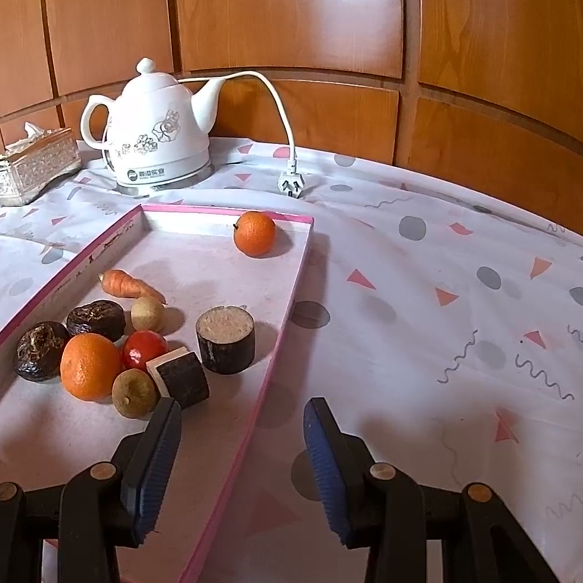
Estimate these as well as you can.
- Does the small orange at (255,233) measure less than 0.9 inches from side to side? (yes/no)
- No
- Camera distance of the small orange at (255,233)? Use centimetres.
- 27.8 centimetres
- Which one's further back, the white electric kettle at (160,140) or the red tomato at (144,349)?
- The white electric kettle
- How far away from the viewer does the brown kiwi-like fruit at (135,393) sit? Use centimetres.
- 17.2 centimetres
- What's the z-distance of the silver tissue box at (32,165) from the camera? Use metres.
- 0.487 metres
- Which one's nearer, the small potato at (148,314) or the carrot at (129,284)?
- The small potato
